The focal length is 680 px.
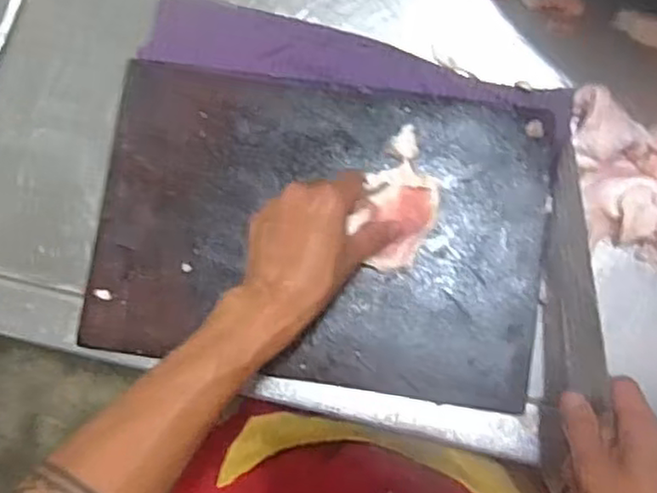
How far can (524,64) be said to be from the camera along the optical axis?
1.923 ft

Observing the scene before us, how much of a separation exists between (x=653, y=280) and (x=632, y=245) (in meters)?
0.03

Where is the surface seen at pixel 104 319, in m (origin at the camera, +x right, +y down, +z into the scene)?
(-0.190, 0.062, 0.582)

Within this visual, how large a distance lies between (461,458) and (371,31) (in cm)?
39.3

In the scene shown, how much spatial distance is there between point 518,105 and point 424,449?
1.022 ft

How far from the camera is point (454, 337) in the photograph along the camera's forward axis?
55.3 centimetres

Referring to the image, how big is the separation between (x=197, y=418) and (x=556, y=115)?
1.252 feet

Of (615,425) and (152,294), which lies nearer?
(615,425)

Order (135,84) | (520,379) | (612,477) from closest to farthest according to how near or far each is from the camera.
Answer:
(612,477)
(520,379)
(135,84)

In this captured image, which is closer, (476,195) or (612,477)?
(612,477)

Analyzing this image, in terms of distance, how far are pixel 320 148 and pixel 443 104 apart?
11.1cm

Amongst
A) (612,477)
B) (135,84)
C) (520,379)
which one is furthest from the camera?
(135,84)

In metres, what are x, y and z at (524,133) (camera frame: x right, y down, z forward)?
(0.164, -0.095, 0.561)

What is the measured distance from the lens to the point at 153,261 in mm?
585

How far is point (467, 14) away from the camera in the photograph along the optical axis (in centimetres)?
59.4

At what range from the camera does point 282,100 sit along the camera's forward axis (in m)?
0.58

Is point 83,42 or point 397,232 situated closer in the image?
point 397,232

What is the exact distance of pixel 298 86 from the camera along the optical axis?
0.58 m

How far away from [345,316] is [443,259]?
9.4cm

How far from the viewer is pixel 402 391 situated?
0.56 meters

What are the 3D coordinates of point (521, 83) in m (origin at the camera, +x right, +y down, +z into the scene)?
(0.168, -0.142, 0.585)

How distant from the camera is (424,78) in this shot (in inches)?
23.53

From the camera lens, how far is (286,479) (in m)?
0.51
